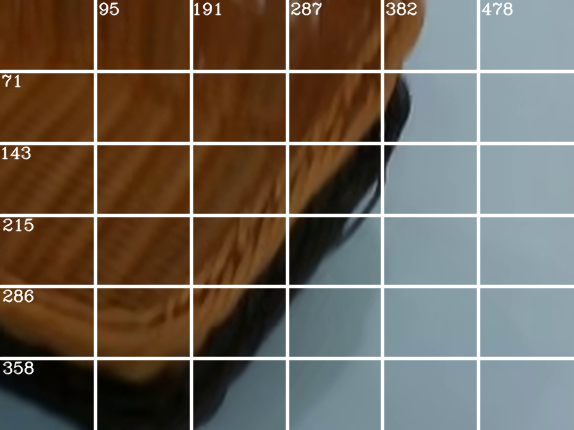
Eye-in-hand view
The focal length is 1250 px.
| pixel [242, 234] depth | 41.9 cm |
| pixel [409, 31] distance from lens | 47.0 cm |
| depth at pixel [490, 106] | 65.3 cm |
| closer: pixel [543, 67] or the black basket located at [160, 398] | The black basket located at [160, 398] |
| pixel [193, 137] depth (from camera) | 56.1 cm |
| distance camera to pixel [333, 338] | 56.3 cm |
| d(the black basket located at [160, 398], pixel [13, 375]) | 5.4 cm |
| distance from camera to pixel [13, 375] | 43.8 cm |
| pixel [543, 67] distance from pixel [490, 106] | 4.0 cm |
